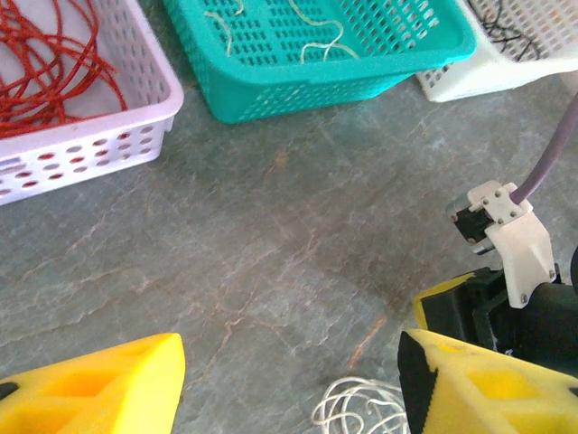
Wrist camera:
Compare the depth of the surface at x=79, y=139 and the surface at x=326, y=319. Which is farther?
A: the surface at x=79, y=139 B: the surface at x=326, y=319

B

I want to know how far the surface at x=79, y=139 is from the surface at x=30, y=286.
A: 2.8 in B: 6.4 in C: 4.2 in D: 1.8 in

C

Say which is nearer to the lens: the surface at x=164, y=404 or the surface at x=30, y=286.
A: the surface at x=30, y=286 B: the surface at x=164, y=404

B

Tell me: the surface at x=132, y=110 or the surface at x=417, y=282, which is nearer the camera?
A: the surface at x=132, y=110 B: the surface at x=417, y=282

A

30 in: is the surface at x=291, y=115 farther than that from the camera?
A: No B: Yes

A

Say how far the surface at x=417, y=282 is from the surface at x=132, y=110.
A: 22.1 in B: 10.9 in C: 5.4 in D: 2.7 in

B

